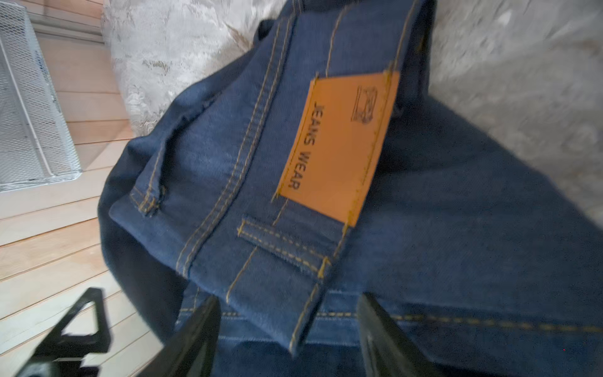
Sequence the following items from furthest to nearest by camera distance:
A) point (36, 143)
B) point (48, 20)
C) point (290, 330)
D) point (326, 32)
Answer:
point (48, 20) > point (36, 143) > point (326, 32) > point (290, 330)

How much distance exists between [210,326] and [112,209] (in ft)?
0.460

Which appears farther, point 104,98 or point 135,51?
point 104,98

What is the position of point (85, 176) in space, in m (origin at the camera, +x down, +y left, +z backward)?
(-0.020, 0.538, -0.564)

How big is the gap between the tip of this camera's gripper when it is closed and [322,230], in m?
0.037

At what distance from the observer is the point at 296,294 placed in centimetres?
10.0

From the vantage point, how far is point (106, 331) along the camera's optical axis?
24.7 cm

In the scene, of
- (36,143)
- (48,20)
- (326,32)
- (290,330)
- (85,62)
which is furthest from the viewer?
(85,62)

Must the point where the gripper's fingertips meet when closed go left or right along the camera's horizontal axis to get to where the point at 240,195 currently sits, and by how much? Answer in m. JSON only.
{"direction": "left", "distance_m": 0.029}

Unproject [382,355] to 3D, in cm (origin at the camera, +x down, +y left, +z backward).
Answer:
(5.5, -3.3, -7.3)

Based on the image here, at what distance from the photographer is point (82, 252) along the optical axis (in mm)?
549

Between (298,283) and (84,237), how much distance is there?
709mm

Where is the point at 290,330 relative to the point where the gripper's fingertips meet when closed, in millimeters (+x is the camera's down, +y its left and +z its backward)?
(10, -2, 1)

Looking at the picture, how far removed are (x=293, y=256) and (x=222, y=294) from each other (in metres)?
0.042

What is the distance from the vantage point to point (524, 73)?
0.116 meters

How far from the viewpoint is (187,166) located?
15.5cm

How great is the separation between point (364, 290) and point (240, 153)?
4.09 inches

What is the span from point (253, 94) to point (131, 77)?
51.7cm

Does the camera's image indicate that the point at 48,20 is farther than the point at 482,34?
Yes

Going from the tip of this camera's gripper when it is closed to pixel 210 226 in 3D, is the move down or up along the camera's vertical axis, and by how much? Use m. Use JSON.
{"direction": "up", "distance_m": 0.026}

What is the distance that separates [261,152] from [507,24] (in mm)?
153

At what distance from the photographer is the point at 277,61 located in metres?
0.142

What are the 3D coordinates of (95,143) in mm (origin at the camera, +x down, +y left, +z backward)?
(-108, 529, -585)

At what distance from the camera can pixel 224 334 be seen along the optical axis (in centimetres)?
14.6

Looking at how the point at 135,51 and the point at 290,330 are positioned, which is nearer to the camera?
the point at 290,330

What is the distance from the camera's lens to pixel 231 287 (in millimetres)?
111

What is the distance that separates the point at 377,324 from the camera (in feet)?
0.245
